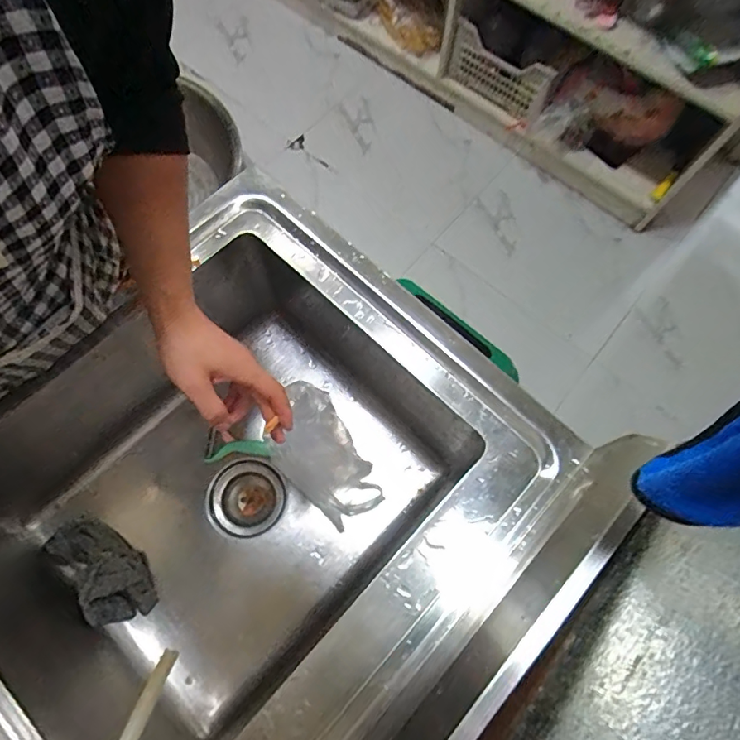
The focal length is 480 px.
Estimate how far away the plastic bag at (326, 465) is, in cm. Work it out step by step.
Edges: (286, 385), (365, 512)
Physical size ≈ 23.5 cm
Apparent size = √((365 − 286)² + (512 − 385)²) = 150 px
Distance from the camera = focal length × physical size / apparent size = 480 × 23.5 / 150 = 75.2 cm
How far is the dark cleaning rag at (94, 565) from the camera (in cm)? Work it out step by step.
Edges: (74, 519), (133, 618)
Physical size ≈ 16.7 cm
Apparent size = √((133 − 74)² + (618 − 519)²) = 115 px
Distance from the camera = focal length × physical size / apparent size = 480 × 16.7 / 115 = 69.7 cm
